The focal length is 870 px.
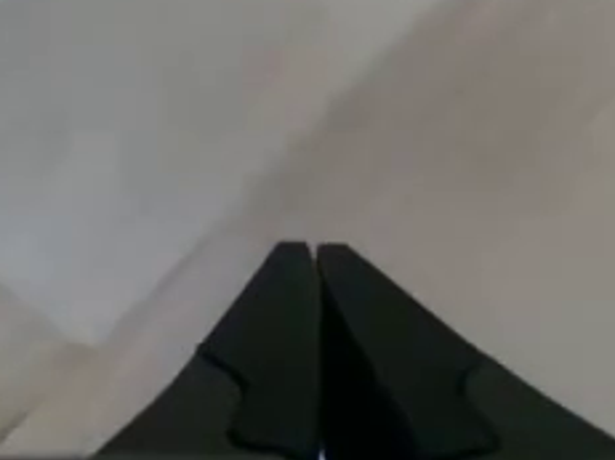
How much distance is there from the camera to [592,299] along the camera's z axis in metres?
0.15

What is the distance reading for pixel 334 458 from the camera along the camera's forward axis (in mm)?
92

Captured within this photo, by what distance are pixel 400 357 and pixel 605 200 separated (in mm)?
84

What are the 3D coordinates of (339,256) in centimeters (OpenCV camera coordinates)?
(0.4, 0.3, 10.4)

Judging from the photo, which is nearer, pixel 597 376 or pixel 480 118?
pixel 480 118

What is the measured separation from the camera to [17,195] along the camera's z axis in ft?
0.45

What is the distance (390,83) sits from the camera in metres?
0.14

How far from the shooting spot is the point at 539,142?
0.14m

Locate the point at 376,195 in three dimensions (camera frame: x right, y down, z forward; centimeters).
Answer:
(1.1, -0.6, 14.3)

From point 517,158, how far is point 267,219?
42mm

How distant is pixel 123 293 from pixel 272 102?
0.04m

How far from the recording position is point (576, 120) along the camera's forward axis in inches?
5.60

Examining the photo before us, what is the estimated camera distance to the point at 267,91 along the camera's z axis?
13.4cm

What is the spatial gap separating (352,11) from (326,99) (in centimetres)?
1.4

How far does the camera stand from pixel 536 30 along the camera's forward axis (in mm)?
136

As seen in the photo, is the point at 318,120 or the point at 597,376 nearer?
the point at 318,120

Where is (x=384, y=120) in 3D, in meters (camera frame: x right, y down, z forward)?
(0.012, -0.018, 0.138)

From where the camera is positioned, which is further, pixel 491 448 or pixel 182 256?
pixel 182 256

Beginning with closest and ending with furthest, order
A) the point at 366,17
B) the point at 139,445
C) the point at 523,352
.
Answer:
the point at 139,445 → the point at 366,17 → the point at 523,352

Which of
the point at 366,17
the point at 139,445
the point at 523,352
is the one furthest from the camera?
the point at 523,352

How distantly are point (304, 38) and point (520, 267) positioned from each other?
54 millimetres

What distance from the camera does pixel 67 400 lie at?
15.0cm
